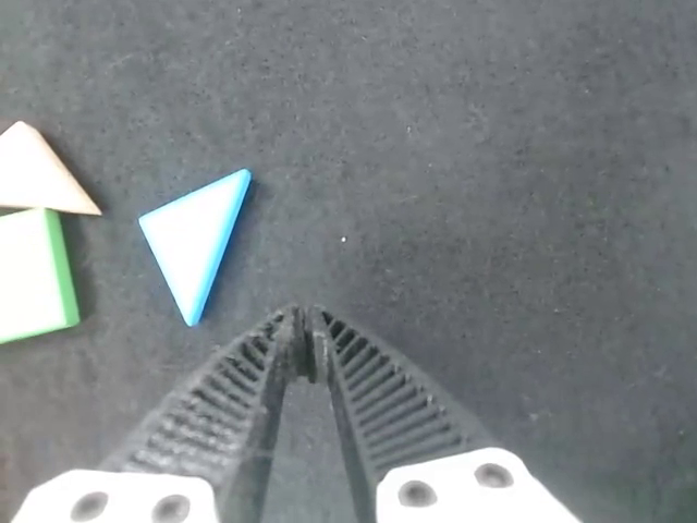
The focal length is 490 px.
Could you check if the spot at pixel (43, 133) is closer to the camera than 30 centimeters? yes
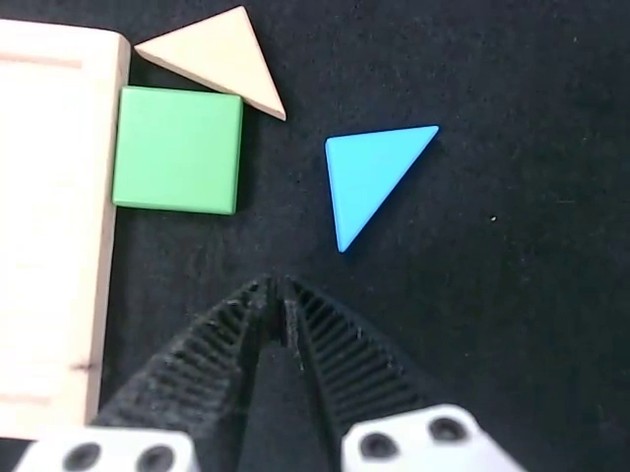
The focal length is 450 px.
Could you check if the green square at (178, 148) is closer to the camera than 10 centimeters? no
